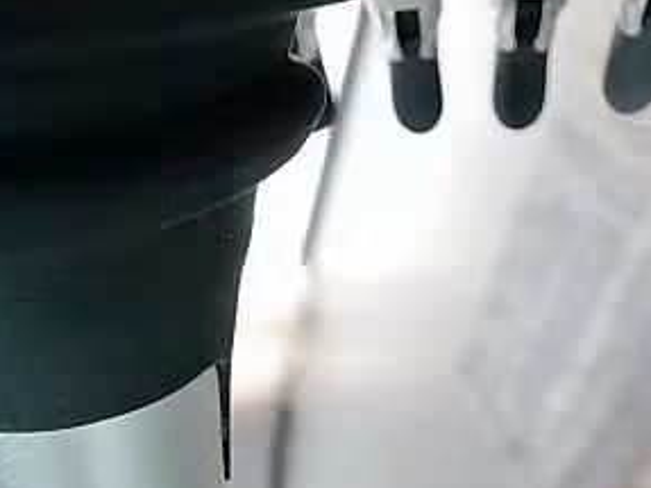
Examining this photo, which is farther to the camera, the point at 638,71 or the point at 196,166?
the point at 638,71

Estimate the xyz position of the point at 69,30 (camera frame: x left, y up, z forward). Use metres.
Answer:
(0.017, 0.015, 0.053)

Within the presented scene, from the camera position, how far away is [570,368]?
3.327ft

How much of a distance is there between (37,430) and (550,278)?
3.538 ft

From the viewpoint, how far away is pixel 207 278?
6.7cm

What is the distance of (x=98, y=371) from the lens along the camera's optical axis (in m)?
0.064

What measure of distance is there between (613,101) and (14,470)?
16.0 cm

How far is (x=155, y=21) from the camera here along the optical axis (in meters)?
0.056

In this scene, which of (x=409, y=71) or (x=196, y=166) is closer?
(x=196, y=166)

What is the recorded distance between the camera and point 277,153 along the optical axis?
67mm

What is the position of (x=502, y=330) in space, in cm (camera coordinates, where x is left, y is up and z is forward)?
(-31.1, -14.9, 119.9)

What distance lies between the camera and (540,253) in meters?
1.107

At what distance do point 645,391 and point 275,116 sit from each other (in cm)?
92.4

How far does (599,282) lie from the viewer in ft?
3.165

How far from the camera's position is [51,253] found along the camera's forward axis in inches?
2.24

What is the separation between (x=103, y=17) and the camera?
0.054 meters

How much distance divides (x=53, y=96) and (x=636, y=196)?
96.1 centimetres

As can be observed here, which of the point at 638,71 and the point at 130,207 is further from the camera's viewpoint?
the point at 638,71

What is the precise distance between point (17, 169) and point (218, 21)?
19mm

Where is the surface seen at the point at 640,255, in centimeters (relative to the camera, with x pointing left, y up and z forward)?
(-41.7, -1.3, 89.2)
